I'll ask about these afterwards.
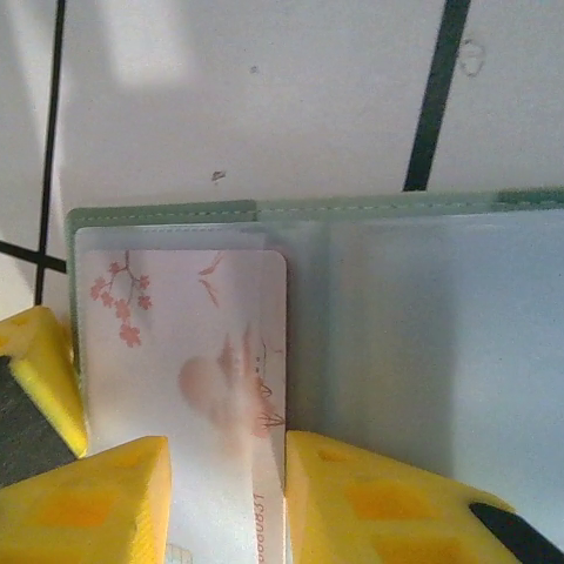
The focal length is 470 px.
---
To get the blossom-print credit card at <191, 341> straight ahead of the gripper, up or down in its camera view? up
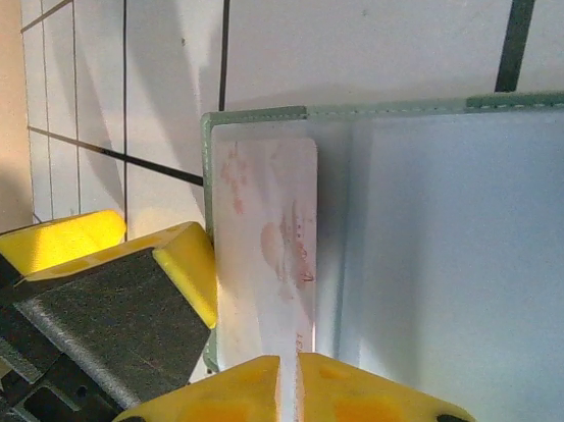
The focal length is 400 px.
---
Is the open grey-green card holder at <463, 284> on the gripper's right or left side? right
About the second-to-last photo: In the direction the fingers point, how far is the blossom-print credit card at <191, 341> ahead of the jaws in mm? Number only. 25
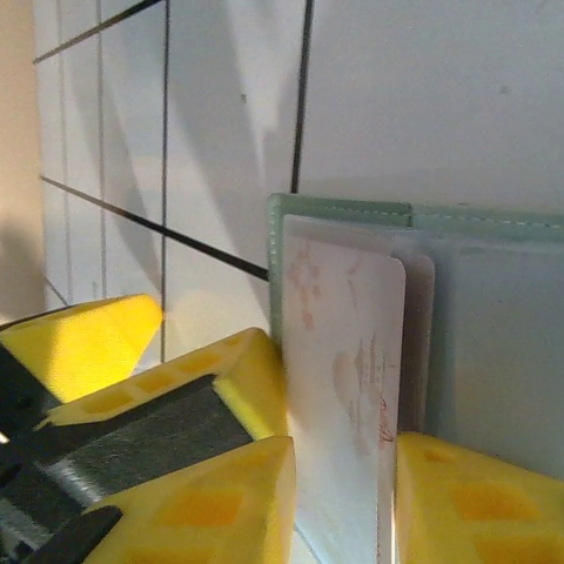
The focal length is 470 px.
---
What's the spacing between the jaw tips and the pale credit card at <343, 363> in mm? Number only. 27
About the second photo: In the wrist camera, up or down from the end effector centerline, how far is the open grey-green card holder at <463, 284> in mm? up by 23
